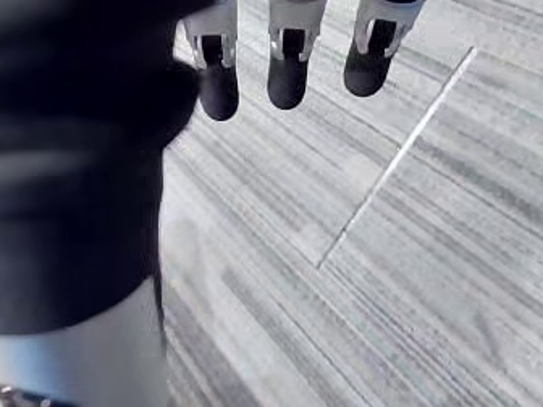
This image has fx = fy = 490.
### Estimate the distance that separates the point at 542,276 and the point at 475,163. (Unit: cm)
12.6 centimeters.

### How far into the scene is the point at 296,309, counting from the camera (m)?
0.626 meters.

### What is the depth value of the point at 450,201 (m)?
0.516 meters.

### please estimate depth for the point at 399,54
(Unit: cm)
56.8 centimeters.

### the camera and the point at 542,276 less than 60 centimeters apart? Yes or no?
Yes.

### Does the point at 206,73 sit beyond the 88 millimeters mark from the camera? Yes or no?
Yes.

